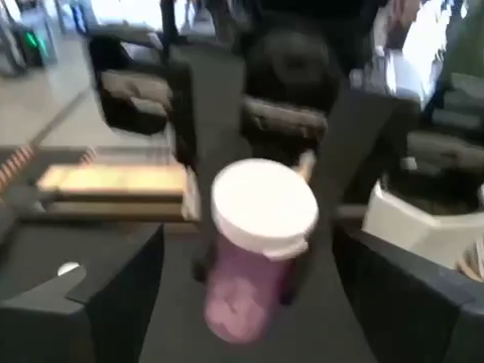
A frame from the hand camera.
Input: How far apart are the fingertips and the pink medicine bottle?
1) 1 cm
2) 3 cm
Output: 2
